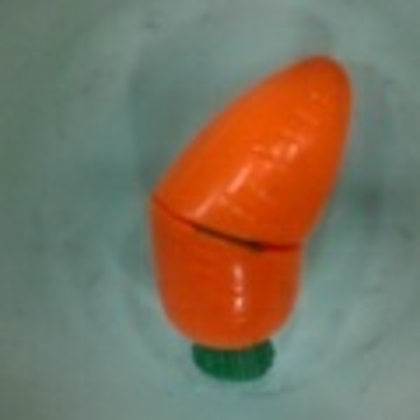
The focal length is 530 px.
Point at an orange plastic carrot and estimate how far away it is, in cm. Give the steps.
Location: (232, 218)
Endpoints: (193, 341), (281, 71)
Apparent size = √((281 - 193)² + (341 - 71)²) = 284 px
Actual size ≈ 6.2 cm
Depth = focal length · actual size / apparent size = 530 · 6.2 / 284 = 11.6 cm
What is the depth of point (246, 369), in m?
0.128
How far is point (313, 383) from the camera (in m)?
0.141
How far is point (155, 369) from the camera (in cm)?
13.9
